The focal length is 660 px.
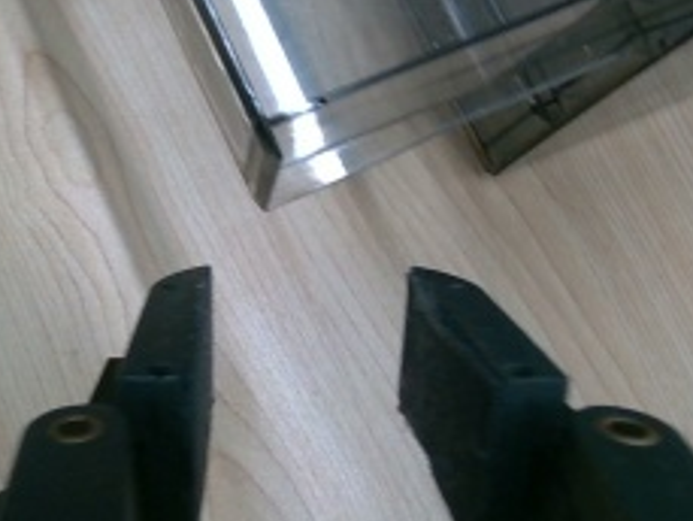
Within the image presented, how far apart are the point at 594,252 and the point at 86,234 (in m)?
0.16

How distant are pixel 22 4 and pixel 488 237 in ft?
0.52

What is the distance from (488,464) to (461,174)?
14.7cm

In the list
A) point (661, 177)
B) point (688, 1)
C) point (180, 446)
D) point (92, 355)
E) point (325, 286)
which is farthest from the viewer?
point (661, 177)

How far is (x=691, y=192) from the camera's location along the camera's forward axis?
0.24m

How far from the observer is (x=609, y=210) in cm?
22.8

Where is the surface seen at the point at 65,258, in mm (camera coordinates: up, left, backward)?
(0, 78, -173)

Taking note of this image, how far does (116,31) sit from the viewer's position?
193 millimetres

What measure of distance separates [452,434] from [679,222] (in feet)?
0.59

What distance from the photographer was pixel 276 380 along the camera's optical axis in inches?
7.19

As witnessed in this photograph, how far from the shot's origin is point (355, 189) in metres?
0.20

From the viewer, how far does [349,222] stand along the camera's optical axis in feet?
0.66

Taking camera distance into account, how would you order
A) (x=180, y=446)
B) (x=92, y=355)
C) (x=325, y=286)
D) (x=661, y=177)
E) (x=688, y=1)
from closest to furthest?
(x=180, y=446) < (x=688, y=1) < (x=92, y=355) < (x=325, y=286) < (x=661, y=177)

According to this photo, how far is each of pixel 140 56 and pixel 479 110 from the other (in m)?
0.11

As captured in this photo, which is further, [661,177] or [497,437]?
[661,177]

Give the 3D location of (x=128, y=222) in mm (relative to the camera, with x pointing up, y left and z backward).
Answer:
(11, 62, -180)

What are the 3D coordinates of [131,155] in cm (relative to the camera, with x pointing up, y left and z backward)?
(3.0, 6.3, -18.5)

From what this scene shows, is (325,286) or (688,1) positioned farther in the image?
(325,286)

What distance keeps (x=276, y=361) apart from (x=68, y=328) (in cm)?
5.8

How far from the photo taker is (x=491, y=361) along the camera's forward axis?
7.9cm

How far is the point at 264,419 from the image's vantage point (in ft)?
0.59

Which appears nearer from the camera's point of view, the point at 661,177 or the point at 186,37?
the point at 186,37

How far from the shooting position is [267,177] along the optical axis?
0.371 ft
